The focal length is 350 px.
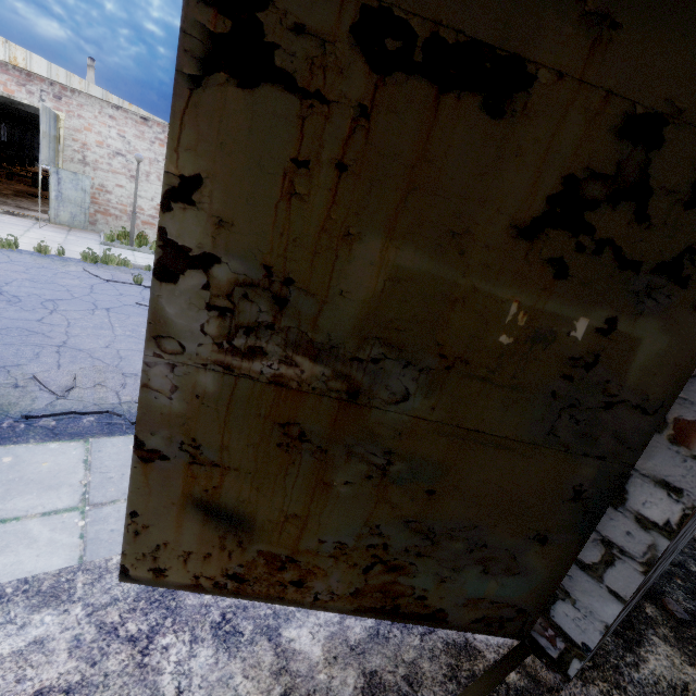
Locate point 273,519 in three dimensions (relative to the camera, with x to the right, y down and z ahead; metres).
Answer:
(-0.44, 1.01, 2.05)

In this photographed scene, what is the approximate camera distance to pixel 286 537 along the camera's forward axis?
6.88 feet

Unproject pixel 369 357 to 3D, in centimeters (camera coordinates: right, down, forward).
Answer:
(11, 5, 176)

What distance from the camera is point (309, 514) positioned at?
2053 millimetres

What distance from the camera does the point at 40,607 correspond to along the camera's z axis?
221cm

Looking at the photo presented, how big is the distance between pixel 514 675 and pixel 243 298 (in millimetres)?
2944

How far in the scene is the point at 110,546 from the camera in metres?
2.74

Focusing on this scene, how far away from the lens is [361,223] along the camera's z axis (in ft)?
5.09

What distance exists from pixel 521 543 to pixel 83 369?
18.0ft

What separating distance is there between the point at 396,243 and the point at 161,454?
164 cm

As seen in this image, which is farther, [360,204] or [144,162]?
[144,162]

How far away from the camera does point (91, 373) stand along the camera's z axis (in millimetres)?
4773

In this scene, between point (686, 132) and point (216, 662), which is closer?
point (686, 132)

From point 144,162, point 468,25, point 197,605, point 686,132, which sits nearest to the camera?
point 468,25

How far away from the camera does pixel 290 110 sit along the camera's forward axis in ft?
4.60

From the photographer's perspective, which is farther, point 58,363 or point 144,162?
point 144,162

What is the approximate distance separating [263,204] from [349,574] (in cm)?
222

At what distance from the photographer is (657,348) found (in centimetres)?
183

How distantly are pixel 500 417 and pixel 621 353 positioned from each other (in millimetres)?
695

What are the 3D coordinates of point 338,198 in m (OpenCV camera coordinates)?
(-0.04, -0.65, 1.52)

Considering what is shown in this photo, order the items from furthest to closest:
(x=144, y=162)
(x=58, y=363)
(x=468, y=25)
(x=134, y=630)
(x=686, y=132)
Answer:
(x=144, y=162), (x=58, y=363), (x=134, y=630), (x=686, y=132), (x=468, y=25)

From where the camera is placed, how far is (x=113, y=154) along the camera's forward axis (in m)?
14.2

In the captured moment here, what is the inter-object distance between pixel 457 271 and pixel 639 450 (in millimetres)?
1573
